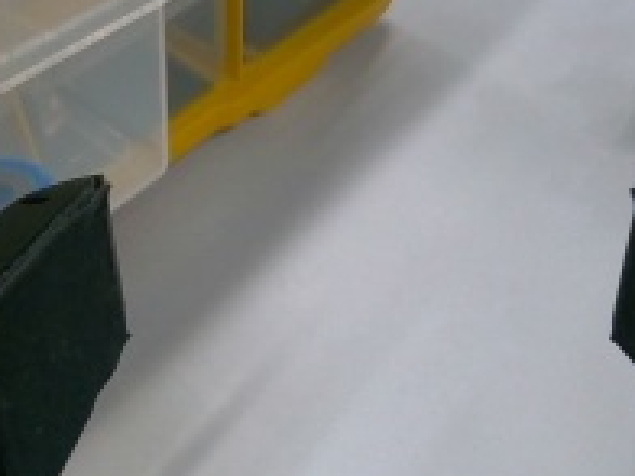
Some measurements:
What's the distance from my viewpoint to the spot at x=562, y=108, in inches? It's roughly 16.8 in from the lens.
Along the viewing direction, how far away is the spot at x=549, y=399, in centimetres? About 29.9 cm.
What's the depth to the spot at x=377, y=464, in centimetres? Around 27.3 cm.
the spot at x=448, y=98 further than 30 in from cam nope
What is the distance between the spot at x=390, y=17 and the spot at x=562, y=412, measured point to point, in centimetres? The distance is about 28.1 cm.
